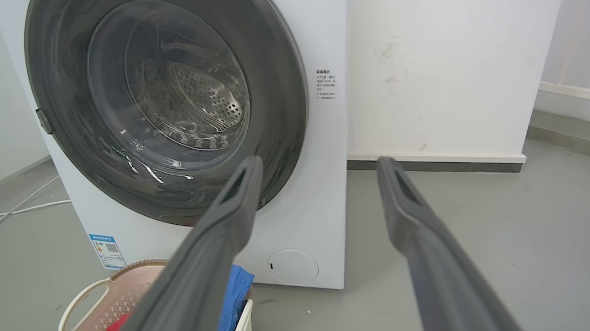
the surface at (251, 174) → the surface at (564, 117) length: 72.1 inches
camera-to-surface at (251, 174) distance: 4.0 inches
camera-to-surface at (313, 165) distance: 20.5 inches
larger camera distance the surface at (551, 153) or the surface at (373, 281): the surface at (551, 153)
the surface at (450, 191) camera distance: 39.7 inches
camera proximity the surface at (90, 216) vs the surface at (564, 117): the surface at (90, 216)
